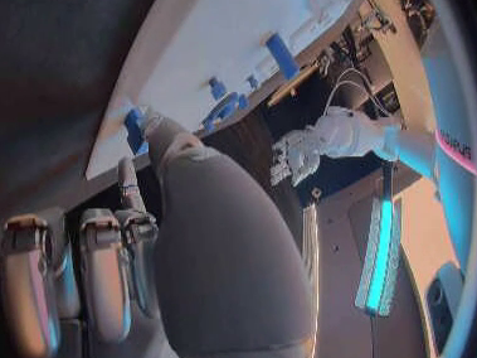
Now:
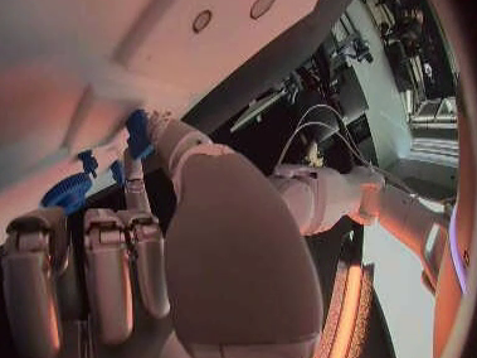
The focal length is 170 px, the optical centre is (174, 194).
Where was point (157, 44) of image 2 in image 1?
[301, 35]
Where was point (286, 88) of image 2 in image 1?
[318, 62]
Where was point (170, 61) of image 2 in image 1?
[298, 41]
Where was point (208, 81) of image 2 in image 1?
[296, 51]
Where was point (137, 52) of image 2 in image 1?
[297, 37]
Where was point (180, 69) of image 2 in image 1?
[297, 45]
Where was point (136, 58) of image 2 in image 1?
[296, 38]
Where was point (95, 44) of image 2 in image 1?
[293, 31]
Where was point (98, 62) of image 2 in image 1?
[289, 37]
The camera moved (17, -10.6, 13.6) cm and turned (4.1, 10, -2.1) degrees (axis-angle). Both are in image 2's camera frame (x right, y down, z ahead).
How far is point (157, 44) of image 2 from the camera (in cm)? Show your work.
In image 1: (301, 35)
Lens distortion: too large to triangulate
Depth ≈ 7.4 cm
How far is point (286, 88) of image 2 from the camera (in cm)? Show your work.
In image 1: (318, 62)
Lens distortion: too large to triangulate
Depth ≈ 116.8 cm
